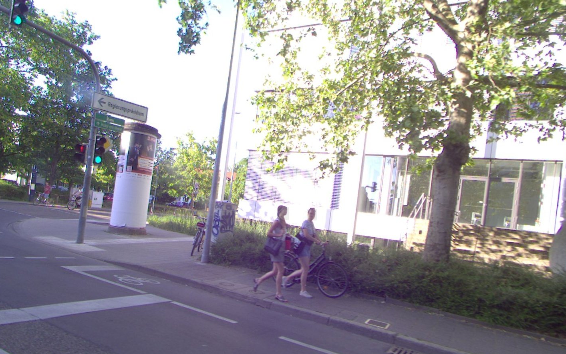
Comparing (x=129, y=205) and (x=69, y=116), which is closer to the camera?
(x=129, y=205)

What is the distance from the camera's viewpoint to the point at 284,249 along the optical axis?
24.9 feet

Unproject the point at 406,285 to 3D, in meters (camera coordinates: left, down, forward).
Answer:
(-2.47, 2.10, 7.98)

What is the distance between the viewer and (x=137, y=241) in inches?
516

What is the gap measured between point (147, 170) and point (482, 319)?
12.1 m

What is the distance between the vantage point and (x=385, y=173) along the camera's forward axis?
2242 centimetres

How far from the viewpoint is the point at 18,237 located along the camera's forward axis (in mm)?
11152

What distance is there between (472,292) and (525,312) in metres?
0.86

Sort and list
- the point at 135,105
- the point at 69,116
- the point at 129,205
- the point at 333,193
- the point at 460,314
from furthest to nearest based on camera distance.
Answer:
1. the point at 69,116
2. the point at 333,193
3. the point at 129,205
4. the point at 135,105
5. the point at 460,314

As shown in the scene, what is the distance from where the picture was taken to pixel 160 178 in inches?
1837

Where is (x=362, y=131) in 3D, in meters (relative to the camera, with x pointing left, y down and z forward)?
(-2.04, -1.10, 10.52)

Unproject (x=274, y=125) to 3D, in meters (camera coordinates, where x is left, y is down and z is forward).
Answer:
(0.29, -1.51, 12.23)

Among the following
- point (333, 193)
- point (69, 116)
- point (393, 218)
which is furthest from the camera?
point (69, 116)

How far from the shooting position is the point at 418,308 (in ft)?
25.5

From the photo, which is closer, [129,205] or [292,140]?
[292,140]

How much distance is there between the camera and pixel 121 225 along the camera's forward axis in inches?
572

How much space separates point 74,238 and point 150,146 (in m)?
4.56

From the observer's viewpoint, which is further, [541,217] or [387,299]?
[541,217]

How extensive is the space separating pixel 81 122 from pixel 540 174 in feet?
116

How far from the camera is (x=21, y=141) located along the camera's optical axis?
35554 mm

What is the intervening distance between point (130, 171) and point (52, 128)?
21.8 meters

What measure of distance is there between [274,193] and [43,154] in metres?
23.8

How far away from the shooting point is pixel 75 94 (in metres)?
33.8
